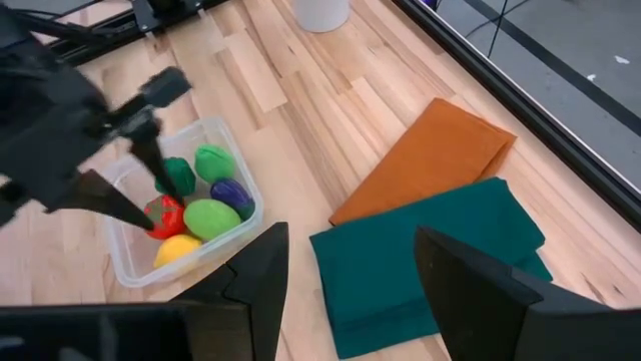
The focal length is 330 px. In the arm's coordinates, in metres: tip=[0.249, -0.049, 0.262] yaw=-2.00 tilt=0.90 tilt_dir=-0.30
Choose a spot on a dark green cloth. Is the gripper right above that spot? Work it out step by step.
Dark green cloth: pixel (376, 268)
Going straight down, the gripper lands at: (369, 331)
Gap right in the picture ≈ 0.012 m
Gap up in the picture ≈ 0.061 m
Picture right, in the arm's axes = (cos(yaw), sin(yaw)) = (cos(-2.00), sin(-2.00)) = (-0.416, -0.909)
Picture up, in the arm's axes = (-sin(yaw), cos(yaw)) = (0.909, -0.416)
Move = gap right · picture right + gap up · picture up = 0.012 · (-0.416, -0.909) + 0.061 · (0.909, -0.416) = (0.050, -0.036) m
Goal = tip + move = (0.249, -0.049) + (0.050, -0.036) = (0.299, -0.085) m
Distance to move = √(0.050² + (-0.036)²) = 0.062 m
Lined up (within 0.02 m)? 0.062 ≥ 0.02, so no
